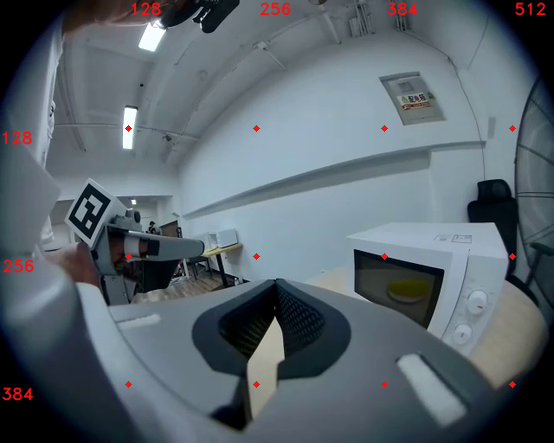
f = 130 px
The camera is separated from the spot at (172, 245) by 143 millimeters.
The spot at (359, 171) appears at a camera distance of 1026 millimeters.
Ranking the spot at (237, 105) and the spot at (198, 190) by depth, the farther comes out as the spot at (198, 190).
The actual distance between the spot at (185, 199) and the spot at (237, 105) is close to 2540 millimeters.
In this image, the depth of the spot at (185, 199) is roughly 2943 millimeters.
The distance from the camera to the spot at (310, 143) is 1110 millimeters.
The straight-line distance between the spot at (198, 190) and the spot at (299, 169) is 2227 millimeters.
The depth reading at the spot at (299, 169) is 1199 millimeters.
